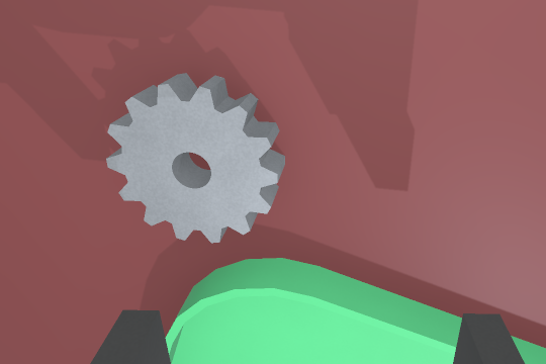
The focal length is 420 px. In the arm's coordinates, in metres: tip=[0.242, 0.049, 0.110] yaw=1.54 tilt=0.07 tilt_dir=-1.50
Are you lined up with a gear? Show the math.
Gear: pixel (206, 135)
Going straight down, the gripper lands at: (323, 248)
Offset right in the image ~ -0.031 m
Offset up in the image ~ 0.045 m
Image right, in the arm's axes = (cos(yaw), sin(yaw)) = (cos(1.54), sin(1.54)) = (0.031, 1.000)
Image up, in the arm's axes = (-sin(yaw), cos(yaw)) = (-1.000, 0.031)
Move = offset right * image right + offset up * image up = -0.031 * (0.031, 1.000) + 0.045 * (-1.000, 0.031) = (-0.046, -0.030) m
New position = tip + move = (0.242, 0.049) + (-0.046, -0.030) = (0.196, 0.019) m
Distance to move = sqrt((-0.046)**2 + (-0.030)**2) = 0.055 m
Lined up (within 0.02 m)? 0.055 >= 0.02, so no
